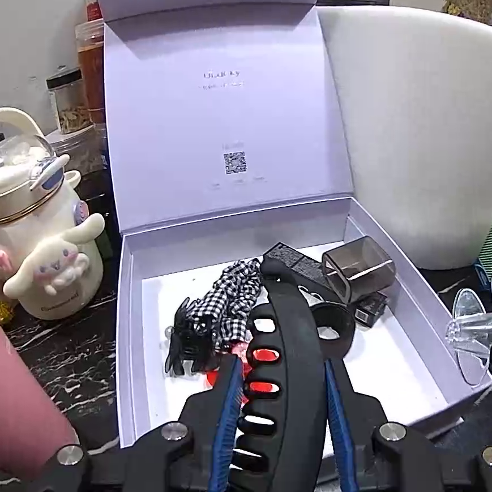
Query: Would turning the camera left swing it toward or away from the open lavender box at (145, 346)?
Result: toward
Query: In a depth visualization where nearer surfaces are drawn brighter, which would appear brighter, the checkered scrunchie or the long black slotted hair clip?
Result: the long black slotted hair clip
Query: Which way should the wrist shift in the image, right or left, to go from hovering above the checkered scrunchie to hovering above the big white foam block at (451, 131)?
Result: right
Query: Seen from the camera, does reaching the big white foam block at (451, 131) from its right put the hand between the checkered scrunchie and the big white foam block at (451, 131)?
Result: no
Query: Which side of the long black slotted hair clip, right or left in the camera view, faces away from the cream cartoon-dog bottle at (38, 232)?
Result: right
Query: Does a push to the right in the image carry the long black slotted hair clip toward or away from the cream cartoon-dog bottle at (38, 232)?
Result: away from
